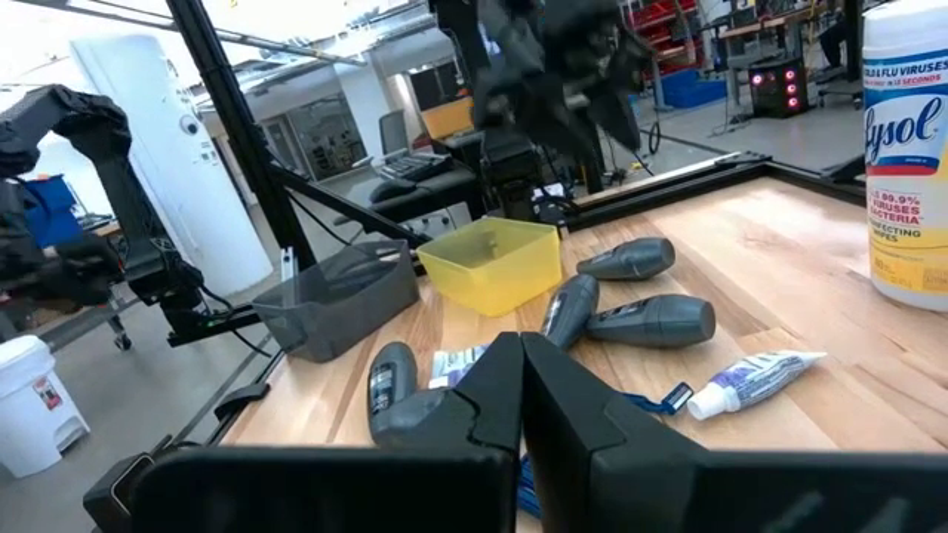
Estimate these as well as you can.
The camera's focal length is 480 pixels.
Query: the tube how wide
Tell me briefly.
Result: My estimate is 2.8 cm.
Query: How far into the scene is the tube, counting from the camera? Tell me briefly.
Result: Estimated at 31.5 cm.
